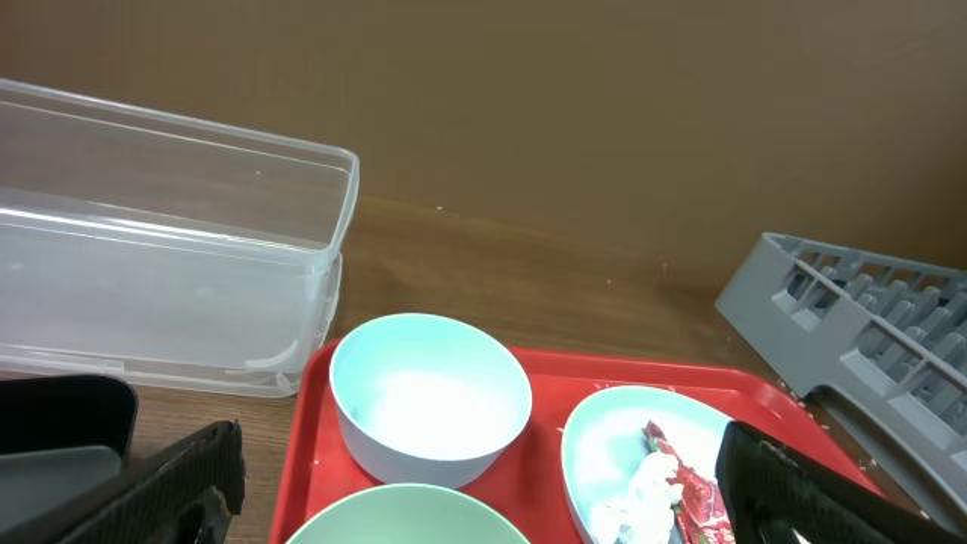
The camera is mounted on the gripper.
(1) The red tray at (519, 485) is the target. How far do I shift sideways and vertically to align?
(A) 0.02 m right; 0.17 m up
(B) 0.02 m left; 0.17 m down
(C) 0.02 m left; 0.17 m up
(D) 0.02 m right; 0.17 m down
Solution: D
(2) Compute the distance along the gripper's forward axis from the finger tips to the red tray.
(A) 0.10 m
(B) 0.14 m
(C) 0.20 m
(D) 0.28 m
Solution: B
